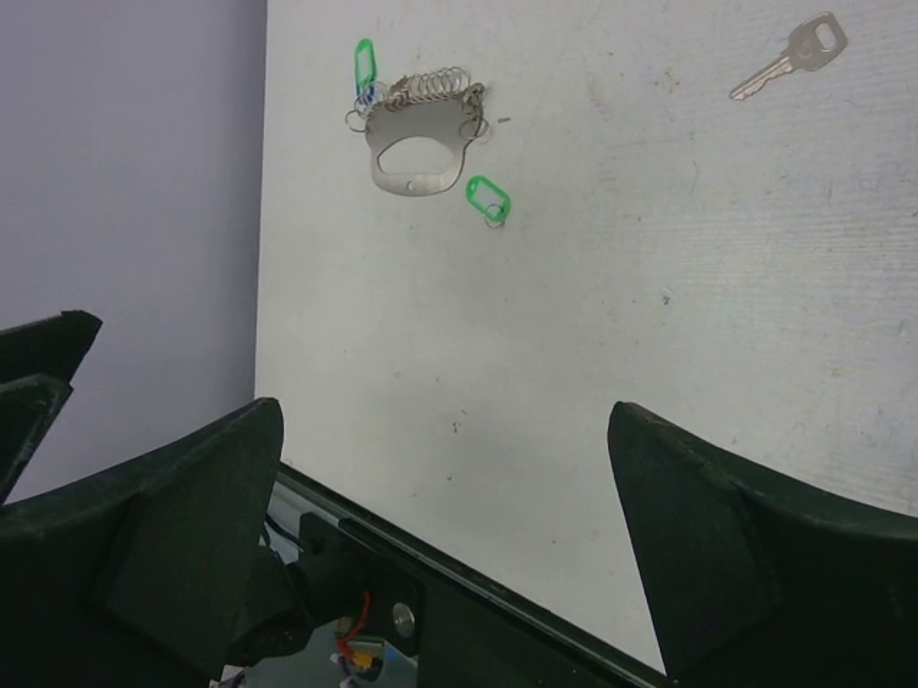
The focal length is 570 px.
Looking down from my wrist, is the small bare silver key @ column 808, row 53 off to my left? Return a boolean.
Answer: False
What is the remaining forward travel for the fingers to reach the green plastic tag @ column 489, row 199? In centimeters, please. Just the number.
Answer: 27.7
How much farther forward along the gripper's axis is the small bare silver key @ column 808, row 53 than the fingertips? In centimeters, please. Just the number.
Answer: 20.5
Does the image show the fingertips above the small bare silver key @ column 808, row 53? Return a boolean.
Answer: False
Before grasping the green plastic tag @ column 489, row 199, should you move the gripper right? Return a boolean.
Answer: True
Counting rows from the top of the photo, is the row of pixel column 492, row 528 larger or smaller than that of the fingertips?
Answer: Larger
